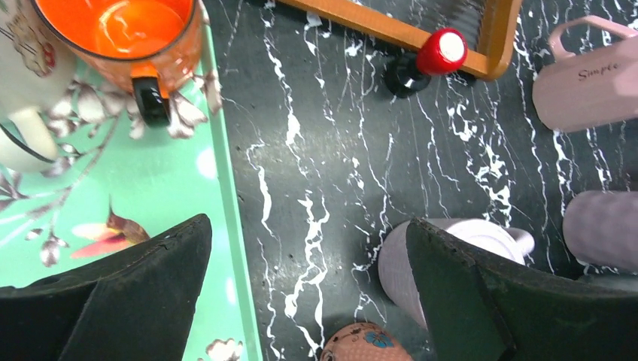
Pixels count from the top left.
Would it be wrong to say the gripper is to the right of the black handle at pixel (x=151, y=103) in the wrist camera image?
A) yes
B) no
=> B)
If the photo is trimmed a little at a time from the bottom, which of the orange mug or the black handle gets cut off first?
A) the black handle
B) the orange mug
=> A)
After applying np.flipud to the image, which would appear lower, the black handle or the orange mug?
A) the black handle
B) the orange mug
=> B)
